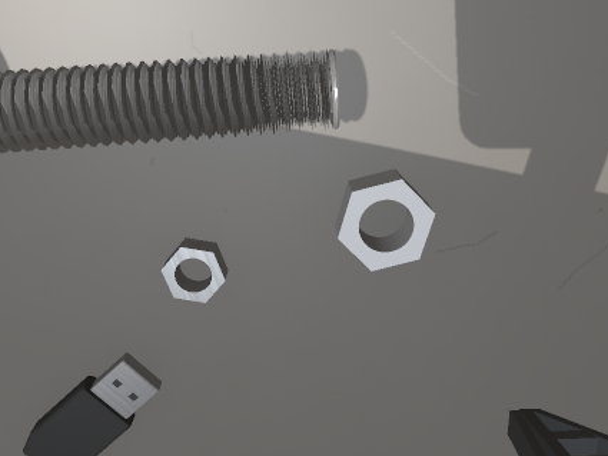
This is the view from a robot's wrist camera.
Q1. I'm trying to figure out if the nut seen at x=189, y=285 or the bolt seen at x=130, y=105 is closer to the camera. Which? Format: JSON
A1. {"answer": "bolt"}

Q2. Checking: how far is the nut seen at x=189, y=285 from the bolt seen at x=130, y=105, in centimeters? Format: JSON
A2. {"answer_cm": 4.8}

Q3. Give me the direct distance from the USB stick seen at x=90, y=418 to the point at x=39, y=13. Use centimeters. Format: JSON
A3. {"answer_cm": 9.5}

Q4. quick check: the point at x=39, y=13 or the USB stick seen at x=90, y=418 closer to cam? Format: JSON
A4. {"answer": "point at x=39, y=13"}

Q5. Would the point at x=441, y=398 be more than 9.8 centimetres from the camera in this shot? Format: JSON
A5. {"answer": true}

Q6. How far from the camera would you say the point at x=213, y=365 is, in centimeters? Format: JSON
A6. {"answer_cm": 16.0}

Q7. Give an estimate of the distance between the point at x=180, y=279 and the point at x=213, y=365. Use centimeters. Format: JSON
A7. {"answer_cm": 2.6}

